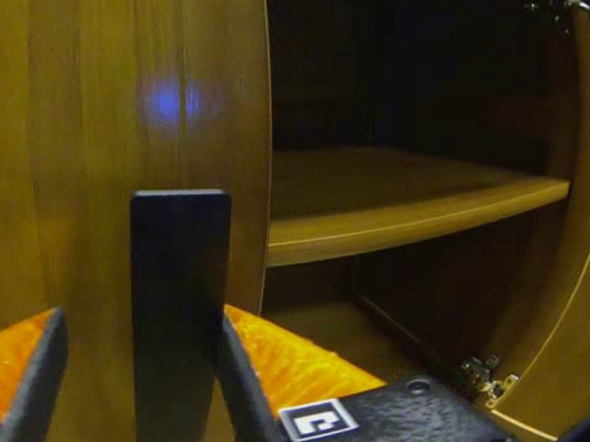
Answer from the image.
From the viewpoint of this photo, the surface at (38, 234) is 4.9 inches away.
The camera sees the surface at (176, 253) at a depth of 4.9 inches.
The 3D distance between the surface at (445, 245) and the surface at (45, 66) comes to 16.4 inches.
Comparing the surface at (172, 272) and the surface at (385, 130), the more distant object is the surface at (385, 130).
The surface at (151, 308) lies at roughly 5.0 inches from the camera.
